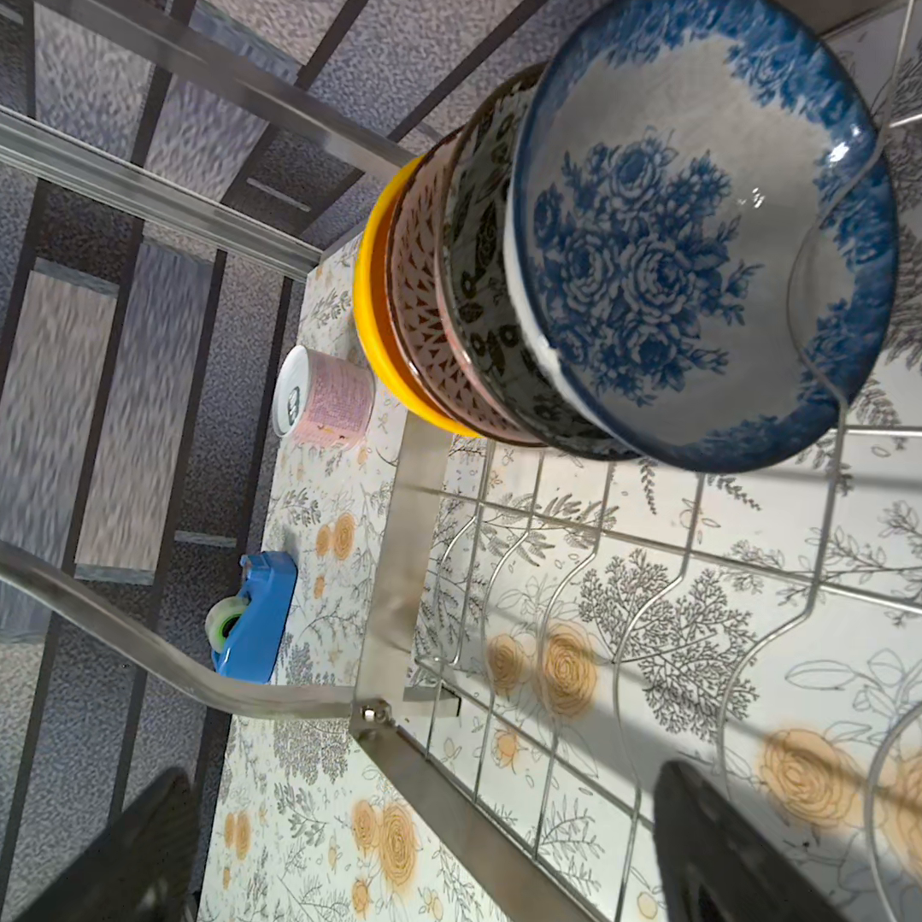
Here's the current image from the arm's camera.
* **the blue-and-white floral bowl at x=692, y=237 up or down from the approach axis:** up
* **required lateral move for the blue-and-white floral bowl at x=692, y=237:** right
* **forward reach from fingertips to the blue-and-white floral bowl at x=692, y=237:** 15 cm
